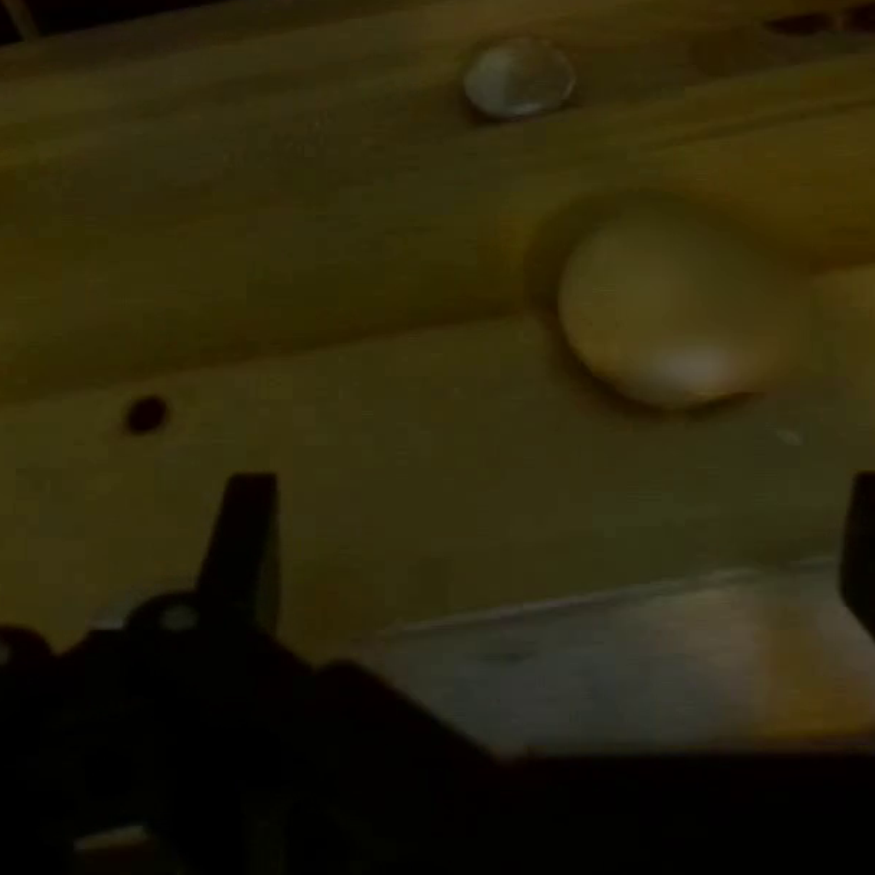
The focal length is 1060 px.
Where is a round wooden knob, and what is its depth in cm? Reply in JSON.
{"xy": [679, 309], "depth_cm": 19.6}
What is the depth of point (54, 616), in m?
0.206
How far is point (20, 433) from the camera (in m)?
0.229
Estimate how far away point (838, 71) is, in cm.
25.1
